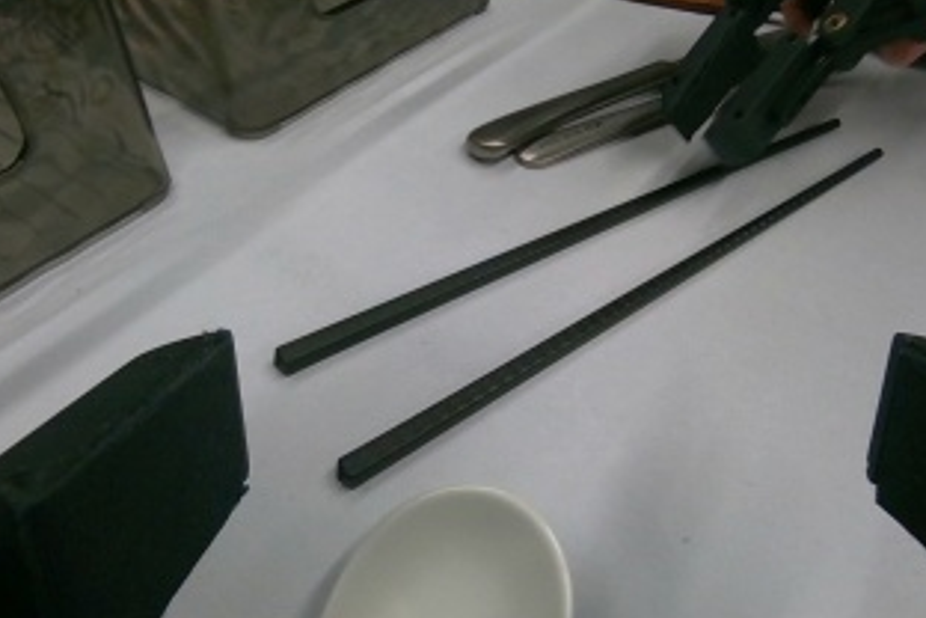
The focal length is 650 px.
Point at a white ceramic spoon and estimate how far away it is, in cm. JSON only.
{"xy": [452, 595], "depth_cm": 12.2}
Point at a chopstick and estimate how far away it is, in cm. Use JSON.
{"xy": [396, 444], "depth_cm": 15.0}
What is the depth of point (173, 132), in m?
0.219
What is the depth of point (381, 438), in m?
0.150
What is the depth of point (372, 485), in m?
0.144
